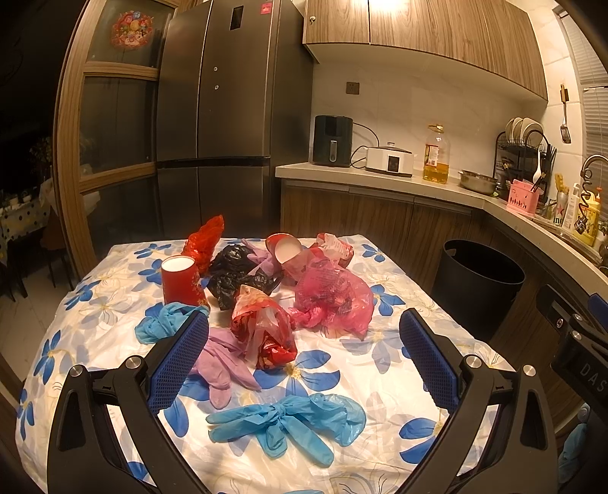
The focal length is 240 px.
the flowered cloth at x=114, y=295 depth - 12.6 inches
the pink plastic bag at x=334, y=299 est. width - 4.4 inches
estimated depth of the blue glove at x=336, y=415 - 7.3 inches
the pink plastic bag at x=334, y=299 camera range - 12.3 inches
